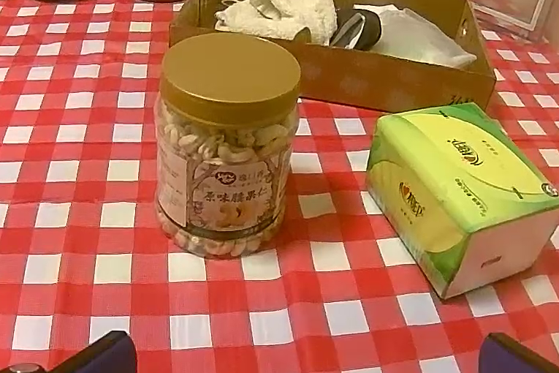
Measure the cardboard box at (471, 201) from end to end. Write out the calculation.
Actual size ≈ 14.9 cm
Edges: (411, 112), (518, 271)
Size in pixels = √((518 − 411)² + (271 − 112)²) = 192 px
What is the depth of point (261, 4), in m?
0.576
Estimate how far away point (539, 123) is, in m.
0.587
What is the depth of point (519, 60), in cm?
69.7
